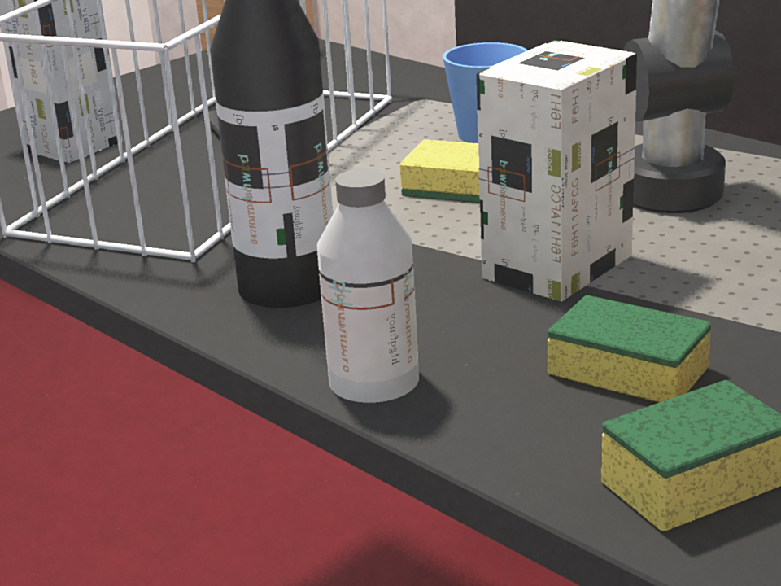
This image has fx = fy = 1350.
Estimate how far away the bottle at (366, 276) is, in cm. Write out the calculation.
True size ≈ 14.8 cm
Endpoints: (360, 169), (374, 401)
Size in pixels = √((374 - 360)² + (401 - 169)²) = 232 px
Depth = focal length × true size / size in pixels = 1350 × 14.8 / 232 = 86.1 cm
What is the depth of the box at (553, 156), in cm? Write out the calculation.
True size ≈ 18.9 cm
Endpoints: (550, 298), (557, 40)
Size in pixels = √((557 - 550)² + (298 - 40)²) = 258 px
Depth = focal length × true size / size in pixels = 1350 × 18.9 / 258 = 98.9 cm
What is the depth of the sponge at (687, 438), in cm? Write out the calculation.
True size ≈ 6.8 cm
Endpoints: (674, 398), (713, 512)
Size in pixels = √((713 - 674)² + (512 - 398)²) = 120 px
Depth = focal length × true size / size in pixels = 1350 × 6.8 / 120 = 76.5 cm
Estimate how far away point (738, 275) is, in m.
0.989
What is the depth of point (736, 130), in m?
1.654
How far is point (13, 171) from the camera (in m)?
1.276
